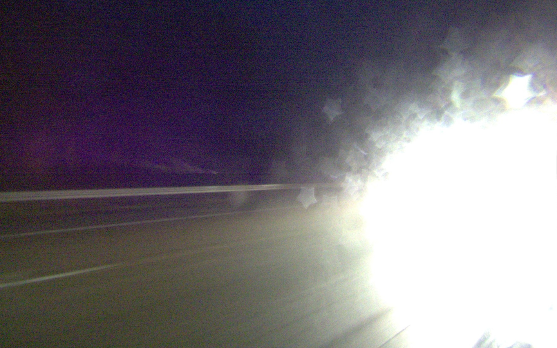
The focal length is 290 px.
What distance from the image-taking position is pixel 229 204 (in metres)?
14.7

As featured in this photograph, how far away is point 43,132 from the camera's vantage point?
13.6 m

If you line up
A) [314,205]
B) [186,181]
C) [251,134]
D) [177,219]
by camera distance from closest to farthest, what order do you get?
[177,219] < [314,205] < [186,181] < [251,134]

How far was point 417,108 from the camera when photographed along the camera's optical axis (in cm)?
269

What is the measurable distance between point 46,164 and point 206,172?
9.87 meters

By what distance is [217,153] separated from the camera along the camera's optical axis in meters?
25.1

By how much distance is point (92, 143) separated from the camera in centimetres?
1704

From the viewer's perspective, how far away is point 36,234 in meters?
6.86

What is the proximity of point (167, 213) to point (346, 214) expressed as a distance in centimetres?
614

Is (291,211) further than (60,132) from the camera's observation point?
No

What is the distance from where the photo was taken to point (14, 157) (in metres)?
14.4

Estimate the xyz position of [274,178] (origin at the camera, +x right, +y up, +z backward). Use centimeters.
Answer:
(-8, -71, -2578)

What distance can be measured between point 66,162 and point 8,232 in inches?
477

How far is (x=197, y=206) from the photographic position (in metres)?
13.2

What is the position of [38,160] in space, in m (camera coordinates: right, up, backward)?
(-12.26, 0.50, -14.96)

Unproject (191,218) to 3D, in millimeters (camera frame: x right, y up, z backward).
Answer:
(-2621, -1448, -9021)

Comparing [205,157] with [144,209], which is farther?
[205,157]

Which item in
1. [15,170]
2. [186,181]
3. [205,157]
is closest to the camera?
[15,170]

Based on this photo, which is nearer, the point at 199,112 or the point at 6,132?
the point at 6,132

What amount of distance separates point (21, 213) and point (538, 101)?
12807 millimetres

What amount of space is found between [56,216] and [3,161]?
25.7 ft

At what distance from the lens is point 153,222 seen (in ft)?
27.9

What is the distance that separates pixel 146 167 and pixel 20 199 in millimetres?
8545
